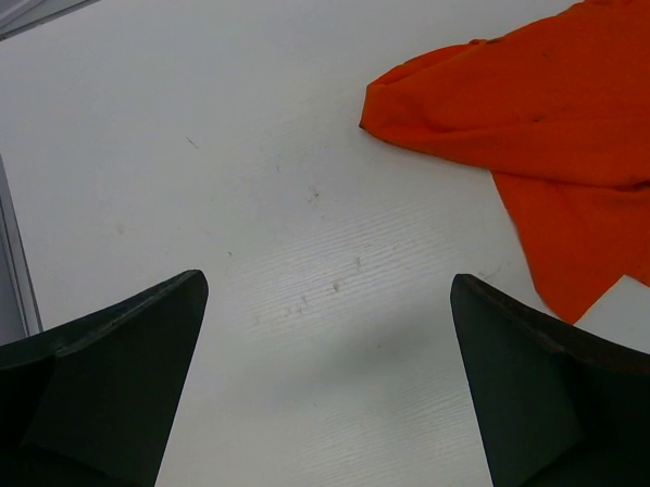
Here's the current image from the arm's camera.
Input: Is the target, the orange fabric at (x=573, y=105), left or right of where the fingers are?
Output: The answer is right.
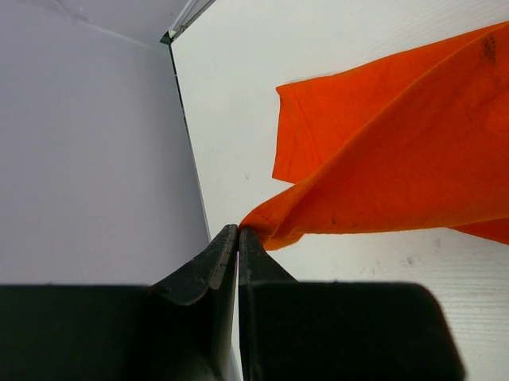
Input: Is the target, the orange cloth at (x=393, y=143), left or right of where the fingers are?
Output: The answer is right.
